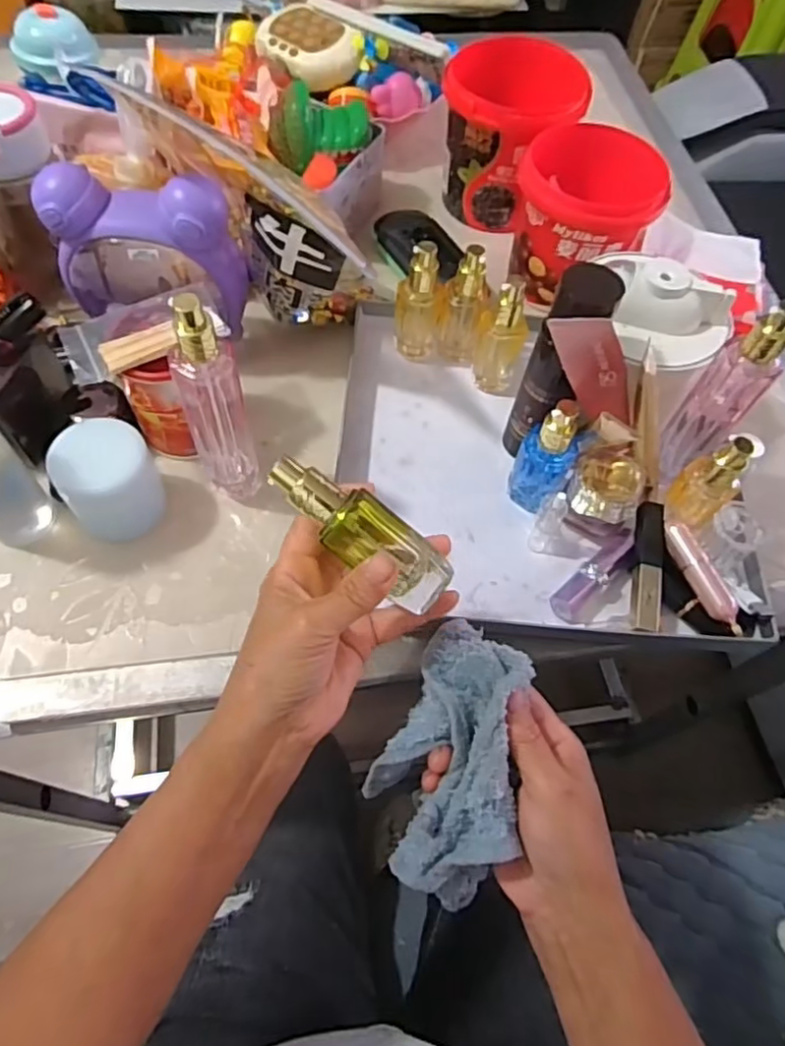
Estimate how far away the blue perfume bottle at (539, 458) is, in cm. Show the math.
Opposite edges: (574, 402), (521, 508)
Physical size ≈ 8.7 cm
Size in pixels = √((574 − 521)² + (508 − 402)²) = 119 px
Focal length ≈ 640 px
Distance = focal length × physical size ÷ size in pixels = 640 × 8.7 ÷ 119 = 46.8 cm
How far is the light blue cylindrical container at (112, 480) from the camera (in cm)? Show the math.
Opposite edges: (106, 417), (106, 541)
Physical size ≈ 8.6 cm
Size in pixels = 541 − 417 = 124 px
Distance = focal length × physical size ÷ size in pixels = 640 × 8.6 ÷ 124 = 44.4 cm
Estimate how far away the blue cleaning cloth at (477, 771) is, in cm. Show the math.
Opposite edges: (521, 651), (410, 888)
Physical size ≈ 13.9 cm
Size in pixels = √((521 − 410)² + (888 − 651)²) = 262 px
Distance = focal length × physical size ÷ size in pixels = 640 × 13.9 ÷ 262 = 34.0 cm
